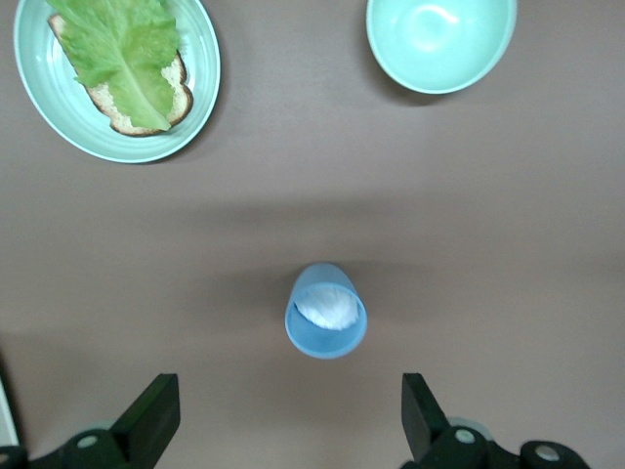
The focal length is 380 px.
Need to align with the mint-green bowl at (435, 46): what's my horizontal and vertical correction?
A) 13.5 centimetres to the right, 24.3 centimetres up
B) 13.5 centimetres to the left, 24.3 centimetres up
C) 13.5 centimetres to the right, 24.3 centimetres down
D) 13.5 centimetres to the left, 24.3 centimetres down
A
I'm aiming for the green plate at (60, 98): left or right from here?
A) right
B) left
B
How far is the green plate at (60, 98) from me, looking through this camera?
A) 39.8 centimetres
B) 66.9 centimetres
A
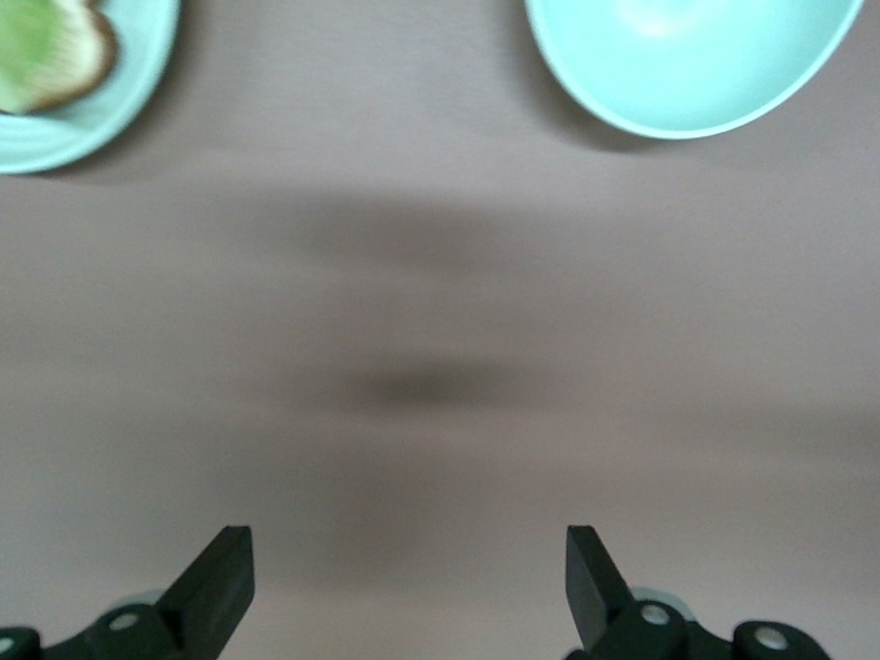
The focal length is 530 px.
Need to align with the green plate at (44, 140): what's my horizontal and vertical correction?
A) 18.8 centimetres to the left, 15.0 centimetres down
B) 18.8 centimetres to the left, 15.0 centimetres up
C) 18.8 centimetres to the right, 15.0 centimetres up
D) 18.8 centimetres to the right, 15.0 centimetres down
B
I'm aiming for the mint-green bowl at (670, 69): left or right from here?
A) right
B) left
A
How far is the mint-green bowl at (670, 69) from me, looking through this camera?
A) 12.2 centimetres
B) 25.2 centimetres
B
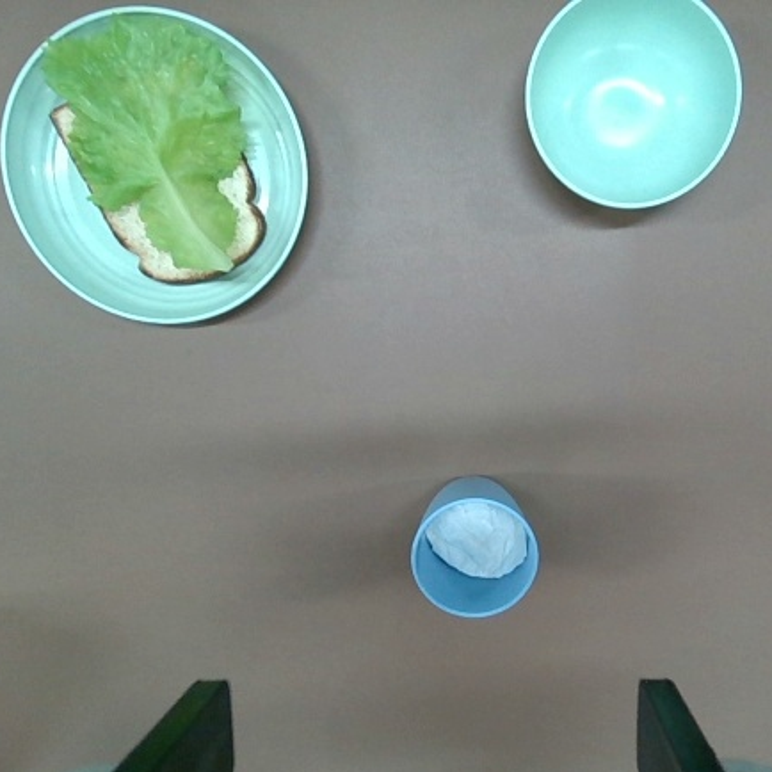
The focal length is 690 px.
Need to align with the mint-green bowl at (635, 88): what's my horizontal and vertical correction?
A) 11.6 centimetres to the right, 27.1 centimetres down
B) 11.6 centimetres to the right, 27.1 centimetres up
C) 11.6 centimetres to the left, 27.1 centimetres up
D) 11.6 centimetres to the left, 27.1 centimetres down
B
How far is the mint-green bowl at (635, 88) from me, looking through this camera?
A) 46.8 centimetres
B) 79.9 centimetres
A
